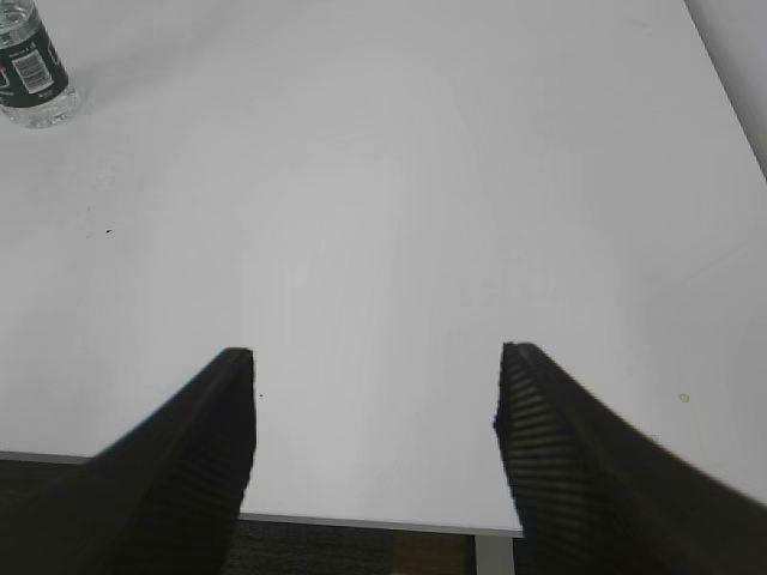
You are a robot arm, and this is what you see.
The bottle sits 41.4 cm from the gripper's fingertips.
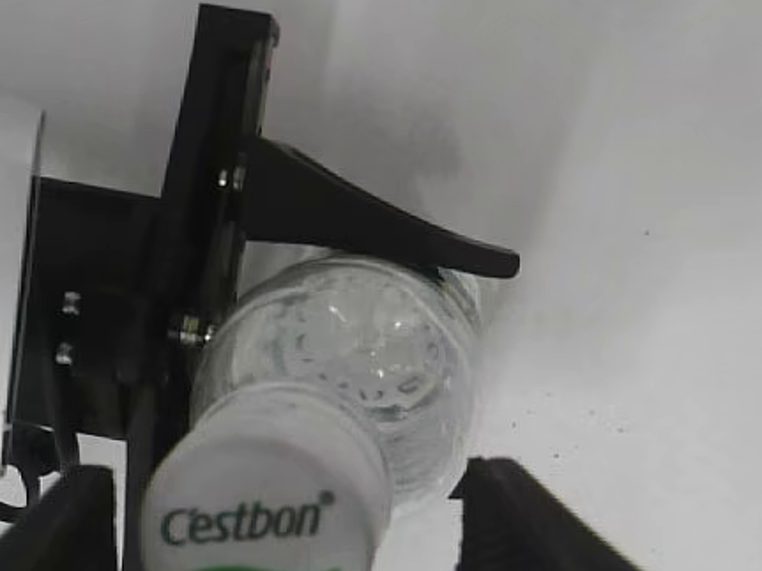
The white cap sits 4.3 cm from the gripper's fingertips.
